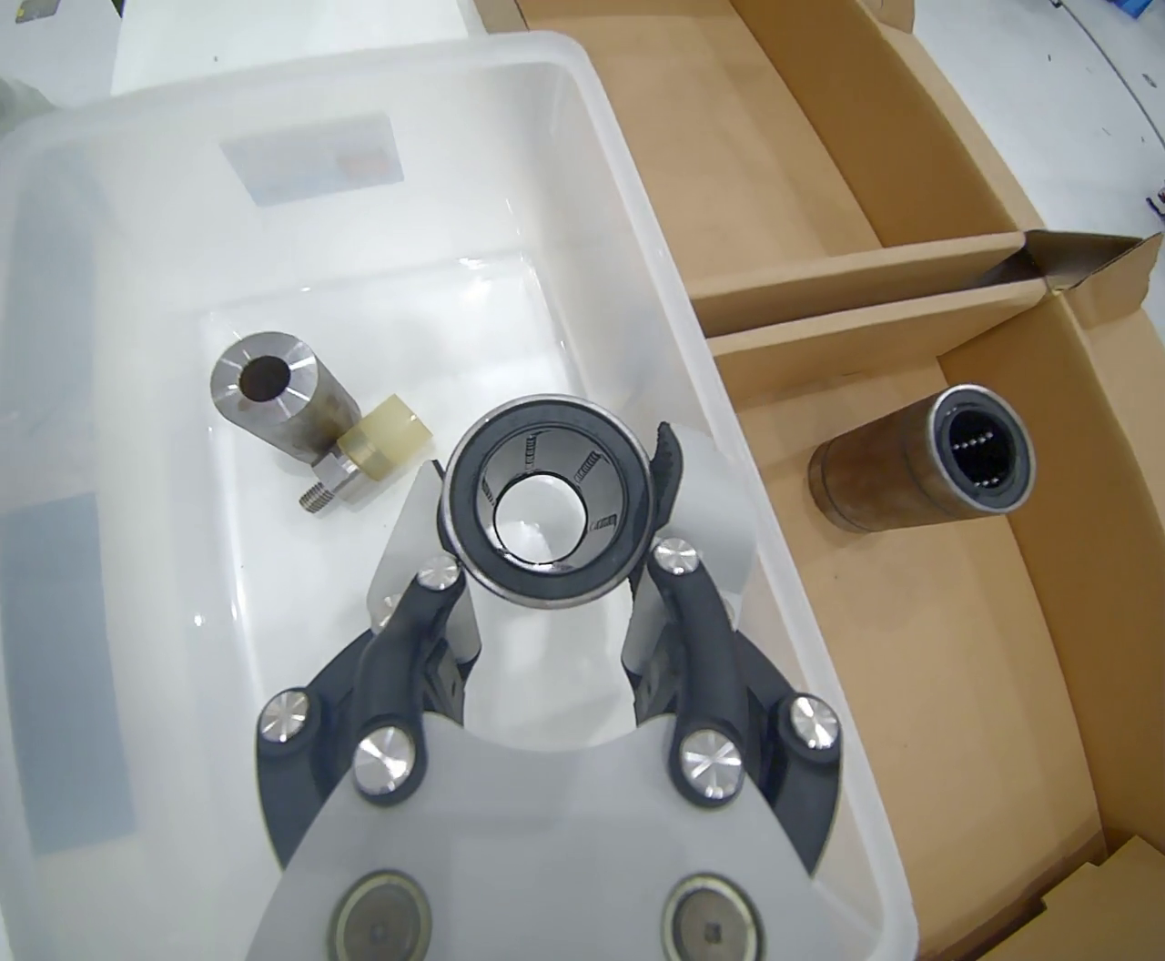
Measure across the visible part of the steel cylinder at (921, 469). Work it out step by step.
True size ≈ 4.8 cm
Edge pixels: (912, 404), (929, 523)
Apparent size = √((929 − 912)² + (523 − 404)²) = 120 px
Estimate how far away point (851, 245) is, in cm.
26.5
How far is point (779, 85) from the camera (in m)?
0.298
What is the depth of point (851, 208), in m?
0.273
